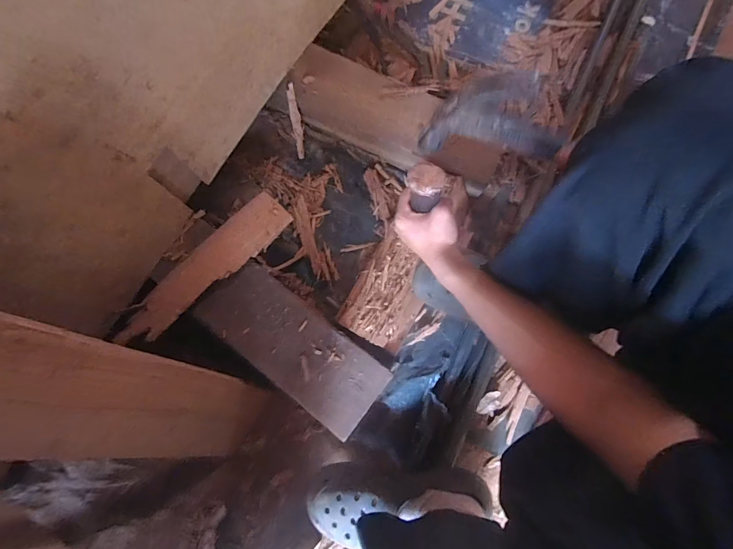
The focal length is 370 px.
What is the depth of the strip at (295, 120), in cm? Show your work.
Endpoints: (288, 82), (303, 158)
Actual size ≈ 13.6 cm
Size in pixels = √((303 − 288)² + (158 − 82)²) = 77 px
Depth = focal length × actual size / size in pixels = 370 × 13.6 / 77 = 65.4 cm
